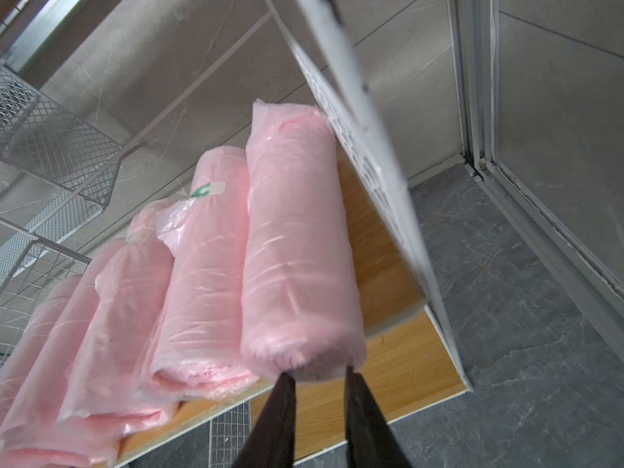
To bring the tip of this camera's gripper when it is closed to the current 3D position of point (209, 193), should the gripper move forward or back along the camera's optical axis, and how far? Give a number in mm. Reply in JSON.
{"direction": "forward", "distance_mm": 59}

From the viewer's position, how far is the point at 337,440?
0.314 metres

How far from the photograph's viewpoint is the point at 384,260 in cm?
12.2

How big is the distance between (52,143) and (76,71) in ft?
0.283

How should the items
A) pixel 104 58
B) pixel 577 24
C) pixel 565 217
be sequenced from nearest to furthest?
pixel 577 24
pixel 104 58
pixel 565 217

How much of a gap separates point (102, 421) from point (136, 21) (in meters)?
0.336

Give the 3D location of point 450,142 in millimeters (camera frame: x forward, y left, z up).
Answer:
(415, -225, 139)

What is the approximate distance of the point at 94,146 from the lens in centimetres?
33.3

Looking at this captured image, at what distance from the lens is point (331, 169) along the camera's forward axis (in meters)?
0.135

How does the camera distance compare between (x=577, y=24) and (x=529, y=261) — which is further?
(x=529, y=261)

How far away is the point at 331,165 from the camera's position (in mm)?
138

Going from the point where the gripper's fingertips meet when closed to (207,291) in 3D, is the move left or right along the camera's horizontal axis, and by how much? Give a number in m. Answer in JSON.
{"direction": "left", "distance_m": 0.049}

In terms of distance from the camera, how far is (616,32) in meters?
0.184

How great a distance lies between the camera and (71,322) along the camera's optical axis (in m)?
0.167

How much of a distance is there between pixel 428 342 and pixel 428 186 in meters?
0.234

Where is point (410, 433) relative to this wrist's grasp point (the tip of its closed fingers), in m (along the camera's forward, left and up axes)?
(0.193, -0.106, -0.157)

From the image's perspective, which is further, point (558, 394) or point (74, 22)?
point (74, 22)

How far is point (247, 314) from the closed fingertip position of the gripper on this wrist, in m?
0.036

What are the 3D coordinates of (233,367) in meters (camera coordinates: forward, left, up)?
(0.109, 0.032, -0.051)

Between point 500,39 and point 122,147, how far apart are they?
1.539 ft

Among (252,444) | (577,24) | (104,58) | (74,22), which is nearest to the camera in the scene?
(252,444)

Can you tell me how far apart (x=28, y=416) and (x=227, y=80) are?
32.7cm

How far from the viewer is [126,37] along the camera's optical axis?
11.33 inches

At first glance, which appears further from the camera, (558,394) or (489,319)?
(489,319)

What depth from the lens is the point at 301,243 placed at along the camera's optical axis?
0.101 metres

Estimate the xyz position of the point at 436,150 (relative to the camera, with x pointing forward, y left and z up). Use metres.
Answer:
(0.423, -0.205, 0.128)

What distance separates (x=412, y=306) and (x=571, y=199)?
346 millimetres
